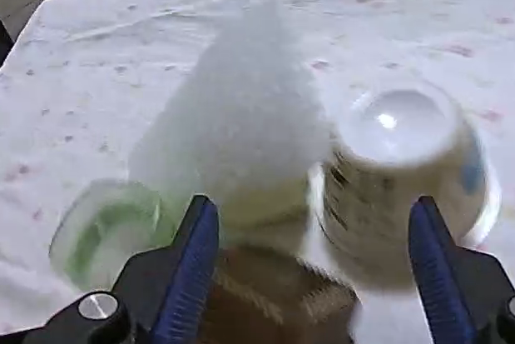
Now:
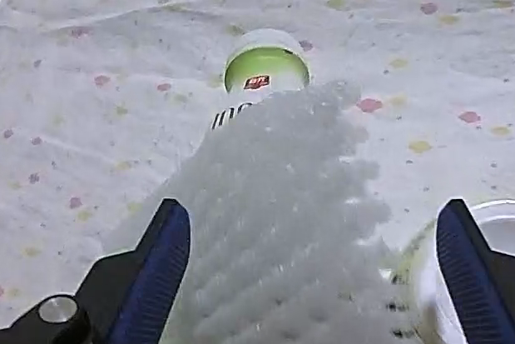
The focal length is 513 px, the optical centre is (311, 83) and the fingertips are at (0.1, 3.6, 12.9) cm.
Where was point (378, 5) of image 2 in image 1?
[325, 0]
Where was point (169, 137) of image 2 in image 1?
[175, 98]
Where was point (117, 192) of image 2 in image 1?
[137, 136]
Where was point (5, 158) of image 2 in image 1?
[43, 128]
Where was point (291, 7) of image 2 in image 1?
[264, 8]
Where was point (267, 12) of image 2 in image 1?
[246, 13]
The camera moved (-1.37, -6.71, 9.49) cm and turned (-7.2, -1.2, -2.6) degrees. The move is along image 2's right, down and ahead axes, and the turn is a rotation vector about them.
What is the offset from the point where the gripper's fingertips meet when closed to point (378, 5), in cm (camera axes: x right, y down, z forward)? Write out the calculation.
In image 1: (325, 0)
Lens distortion: small
With the camera's turn undone = (325, 0) rotated by (7.2, 1.2, 2.6) degrees = (342, -67)
Parallax in y = -67 - 5 = -72 px
Pixels from centre = -67 - 83 = -150 px
Depth = (focal length * move down - pixels from centre * move ahead) / parallax = (513 * (-6.71) - (-150) * 9.49) / (-72) = (-3442.23 - (-1423.5)) / (-72) = -2018.73 / (-72) = 28.0 cm
Right of the camera = (x - centre x) * depth / focal length = (378 - 311) * 28.0 / 513 = 3.7 cm
Down from the camera = (y - centre y) * depth / focal length = (5 - 83) * 28.0 / 513 = -4.3 cm
From the fingertips = (right, down, depth) - fingertips = (3.7, -4.3, 28.0) - (0.1, 3.6, 12.9) = (3.6, -7.9, 15.1) cm
Is that point where the fingertips would close? no
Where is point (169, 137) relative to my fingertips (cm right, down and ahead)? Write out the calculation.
In image 1: (175, 98)
Lens distortion: small
With the camera's turn undone = (175, 98) rotated by (7.2, 1.2, 2.6) degrees = (187, 28)
Parallax in y = 28 - 137 = -109 px
Pixels from centre = 28 - 83 = -55 px
Depth = (focal length * move down - pixels from centre * move ahead) / parallax = (513 * (-6.71) - (-55) * 9.49) / (-109) = (-3442.23 - (-521.95)) / (-109) = -2920.28 / (-109) = 26.8 cm
Right of the camera ≈ -7.7 cm
Down from the camera ≈ 2.9 cm
From the fingertips = (right, down, depth) - fingertips = (-7.7, 2.9, 26.8) - (0.1, 3.6, 12.9) = (-7.8, -0.7, 13.9) cm
Is that point where the fingertips would close? no
